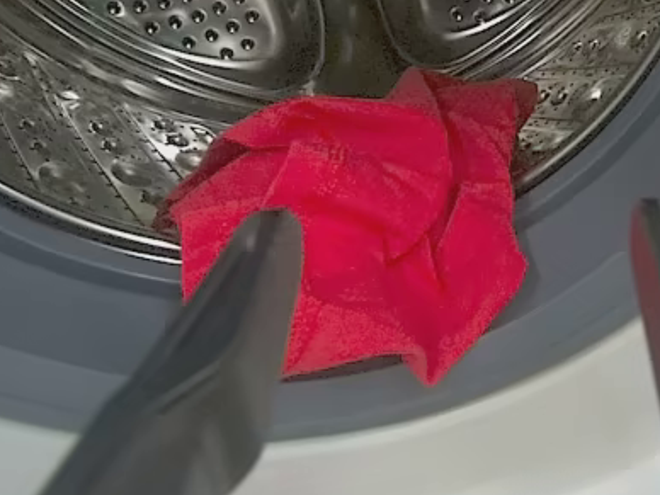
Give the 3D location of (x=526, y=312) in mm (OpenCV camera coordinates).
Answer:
(62, 21, 262)

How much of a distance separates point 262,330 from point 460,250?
0.187 meters

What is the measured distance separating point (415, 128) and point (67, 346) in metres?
0.135

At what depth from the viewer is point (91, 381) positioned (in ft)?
0.913

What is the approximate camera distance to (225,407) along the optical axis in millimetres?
89

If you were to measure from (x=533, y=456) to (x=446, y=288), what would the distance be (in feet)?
0.258

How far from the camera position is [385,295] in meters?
0.259

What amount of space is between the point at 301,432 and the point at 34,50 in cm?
38.3

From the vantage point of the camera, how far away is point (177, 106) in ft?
1.983

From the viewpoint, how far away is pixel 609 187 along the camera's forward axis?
10.39 inches

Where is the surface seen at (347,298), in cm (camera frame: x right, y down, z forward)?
(0.6, 1.5, 24.9)

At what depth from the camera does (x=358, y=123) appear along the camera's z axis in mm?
308

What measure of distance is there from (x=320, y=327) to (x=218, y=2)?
0.388 metres

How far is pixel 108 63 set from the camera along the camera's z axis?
0.602m

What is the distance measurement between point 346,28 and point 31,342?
0.360m

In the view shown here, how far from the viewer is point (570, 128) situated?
0.302m

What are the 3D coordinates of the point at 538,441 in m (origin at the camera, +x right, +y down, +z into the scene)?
(0.075, 0.070, 0.299)

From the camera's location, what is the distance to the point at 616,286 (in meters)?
0.250
